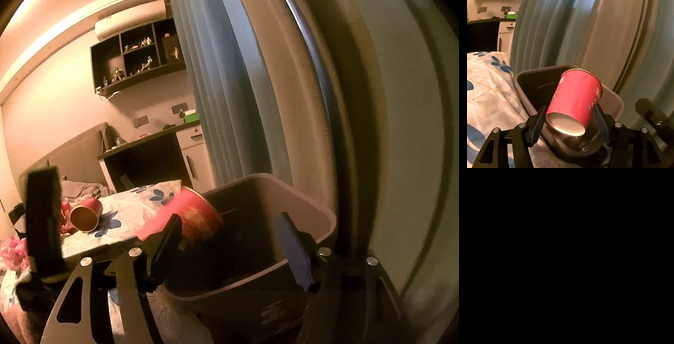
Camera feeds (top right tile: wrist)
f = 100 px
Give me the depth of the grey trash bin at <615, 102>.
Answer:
0.264 meters.
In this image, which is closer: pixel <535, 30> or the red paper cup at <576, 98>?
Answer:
Going with the red paper cup at <576, 98>.
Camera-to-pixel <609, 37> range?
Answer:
The camera is 0.317 meters from pixel <609, 37>.
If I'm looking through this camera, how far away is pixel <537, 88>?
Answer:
It's about 0.276 meters away.
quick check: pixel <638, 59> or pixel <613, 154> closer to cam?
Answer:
Pixel <613, 154> is the nearer one.
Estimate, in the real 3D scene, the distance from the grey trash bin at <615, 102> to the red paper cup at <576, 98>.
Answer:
It comes to 0.205 meters.
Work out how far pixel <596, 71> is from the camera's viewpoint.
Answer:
That's 0.391 meters.
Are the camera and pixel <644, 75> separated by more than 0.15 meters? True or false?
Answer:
true
